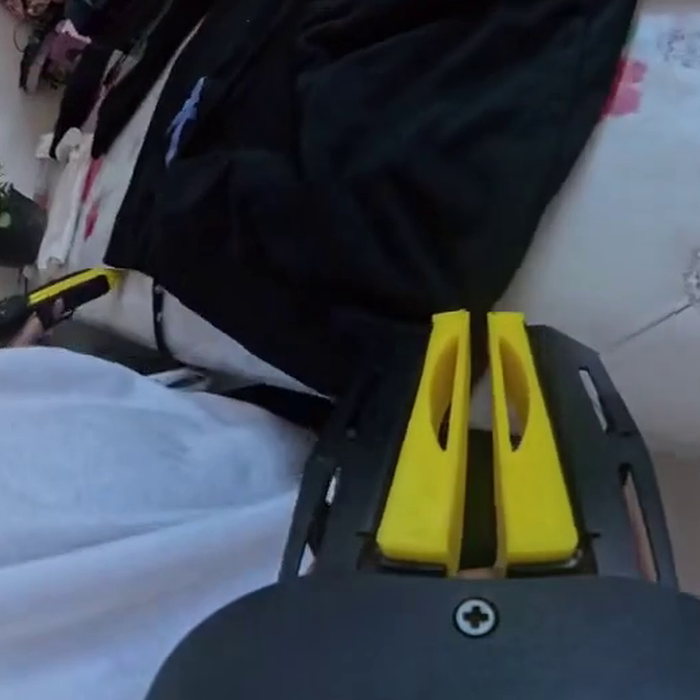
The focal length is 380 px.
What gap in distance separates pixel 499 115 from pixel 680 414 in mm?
181

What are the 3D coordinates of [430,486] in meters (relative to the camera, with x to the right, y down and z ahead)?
(0.015, 0.027, 0.070)

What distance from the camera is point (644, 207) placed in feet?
0.434

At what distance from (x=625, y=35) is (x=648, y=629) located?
0.268m

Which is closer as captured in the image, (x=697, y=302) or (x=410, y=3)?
(x=697, y=302)

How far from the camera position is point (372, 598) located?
51mm

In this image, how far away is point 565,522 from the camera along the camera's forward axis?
56mm

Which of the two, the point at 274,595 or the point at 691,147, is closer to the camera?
the point at 274,595

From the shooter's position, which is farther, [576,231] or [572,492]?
[576,231]

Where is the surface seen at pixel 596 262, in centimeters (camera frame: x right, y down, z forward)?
(11.5, -4.2, 14.8)

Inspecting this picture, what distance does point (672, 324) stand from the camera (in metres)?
0.126

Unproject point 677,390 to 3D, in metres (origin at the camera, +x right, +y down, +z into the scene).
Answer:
(0.144, 0.021, 0.125)

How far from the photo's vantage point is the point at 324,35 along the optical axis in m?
0.243

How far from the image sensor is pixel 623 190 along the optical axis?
0.138m

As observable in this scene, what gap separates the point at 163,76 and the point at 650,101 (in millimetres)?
691

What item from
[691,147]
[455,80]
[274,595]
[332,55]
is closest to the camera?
[274,595]

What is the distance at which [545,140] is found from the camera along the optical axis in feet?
0.513

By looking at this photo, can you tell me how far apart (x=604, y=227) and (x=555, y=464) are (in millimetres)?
140

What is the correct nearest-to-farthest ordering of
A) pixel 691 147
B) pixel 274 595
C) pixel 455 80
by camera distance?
pixel 274 595, pixel 691 147, pixel 455 80

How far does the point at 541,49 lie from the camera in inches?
6.17

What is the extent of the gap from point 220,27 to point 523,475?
0.549m

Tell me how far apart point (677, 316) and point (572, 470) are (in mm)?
124

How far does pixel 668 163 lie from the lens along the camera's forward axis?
12.3 centimetres
